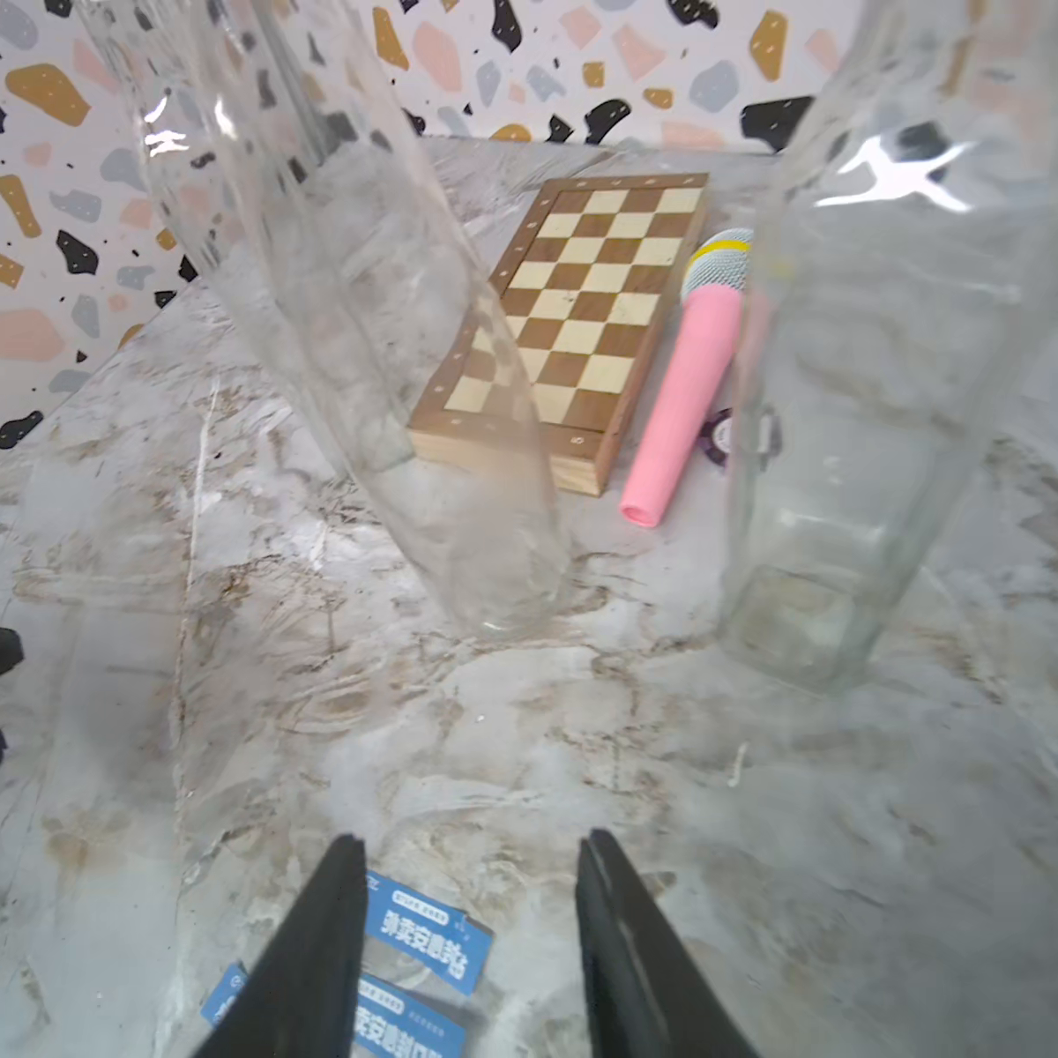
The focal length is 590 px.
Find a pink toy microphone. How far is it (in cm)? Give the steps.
Location: (717, 270)
Edge pixels: (648, 526), (733, 228)
Span in the image = sqrt((733 - 648)^2 + (526 - 228)^2) = 310 px
True span ≈ 16.8 cm
Depth = focal length * true span / span in the image = 590 * 16.8 / 310 = 32.0 cm
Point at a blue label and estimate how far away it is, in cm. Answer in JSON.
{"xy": [423, 927], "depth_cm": 23.9}
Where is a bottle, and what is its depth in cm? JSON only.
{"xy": [940, 211], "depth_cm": 10.3}
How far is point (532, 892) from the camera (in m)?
0.235
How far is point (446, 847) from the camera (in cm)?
25.2
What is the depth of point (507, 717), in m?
0.275
